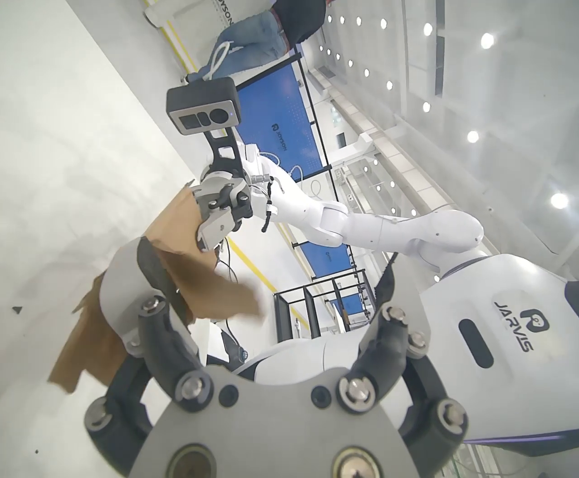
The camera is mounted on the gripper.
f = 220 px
Which lies at the greater depth: the spot at (296, 302) or the spot at (382, 28)? -> The spot at (382, 28).
I want to know how far the spot at (131, 97) is from the camera. Roughly is fine. -> About 0.41 m.
I wonder if the spot at (442, 380) is further away from the camera than the spot at (63, 262). Write 1 for yes and 0 for no. -> 1
How far does the camera sit from the spot at (492, 318)? Roughly is fine. -> About 0.30 m.
What's the depth to the spot at (379, 60)? Roughly is fine. -> About 4.43 m.
What distance is there between the spot at (379, 60) and the spot at (492, 318)? Roughly is fine. -> About 5.82 m.
